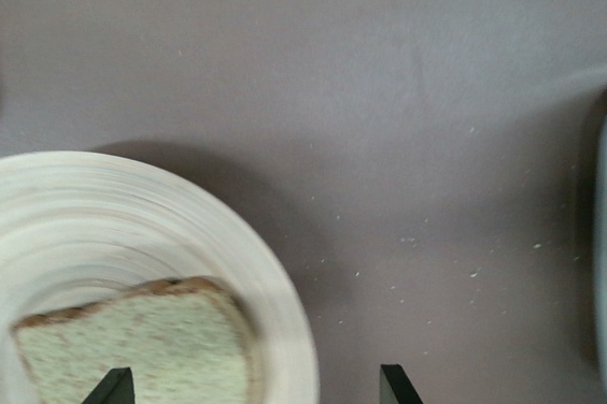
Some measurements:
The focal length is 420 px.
Input: How far do you have to raise or lower the gripper, in its own frame, to point straight at the plate seen at (43, 231) (centimeters)? Answer in JSON. Positive means up.
Output: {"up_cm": 4.2}
Input: Left or right of the claw is the bread seen at (185, 338)? Answer in JSON.
Output: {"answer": "left"}
Input: Robot, how far forward along the gripper's axis is the bread seen at (185, 338) from your fingertips (centimeters)? Answer in JSON.
Output: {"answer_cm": 8.5}
